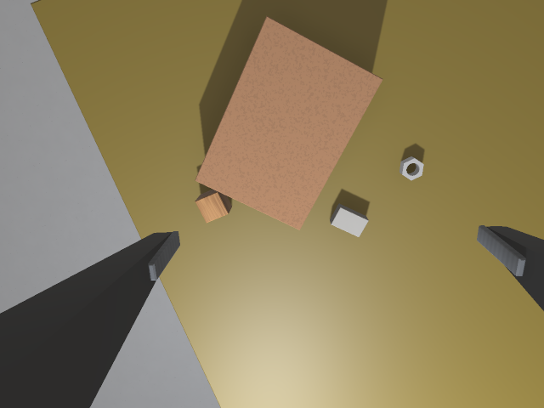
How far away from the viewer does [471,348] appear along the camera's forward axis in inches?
22.34

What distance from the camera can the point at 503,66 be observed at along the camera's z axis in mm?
444

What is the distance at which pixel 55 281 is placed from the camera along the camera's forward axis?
161.4cm

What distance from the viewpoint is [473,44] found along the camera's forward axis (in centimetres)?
43.8

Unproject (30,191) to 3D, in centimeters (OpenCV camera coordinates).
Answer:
(-96.0, -4.9, 149.3)

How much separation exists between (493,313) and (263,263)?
353mm

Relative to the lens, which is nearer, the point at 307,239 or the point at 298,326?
the point at 307,239

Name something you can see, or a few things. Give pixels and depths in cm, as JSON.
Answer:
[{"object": "nut", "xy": [416, 172], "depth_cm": 48.0}, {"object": "block", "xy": [348, 220], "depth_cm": 49.4}, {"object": "box", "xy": [286, 124], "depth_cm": 41.4}, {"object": "cube", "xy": [213, 205], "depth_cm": 48.1}]

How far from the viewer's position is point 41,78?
4.456ft

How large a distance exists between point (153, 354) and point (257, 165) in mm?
1567

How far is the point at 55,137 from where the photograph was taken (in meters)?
1.421

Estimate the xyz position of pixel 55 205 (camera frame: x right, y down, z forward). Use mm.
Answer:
(-867, 5, 1506)

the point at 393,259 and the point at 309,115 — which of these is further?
the point at 393,259

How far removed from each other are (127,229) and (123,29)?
118.9 cm

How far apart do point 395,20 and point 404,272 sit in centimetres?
33.5

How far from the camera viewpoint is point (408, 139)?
1.562ft

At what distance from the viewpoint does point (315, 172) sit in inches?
16.88
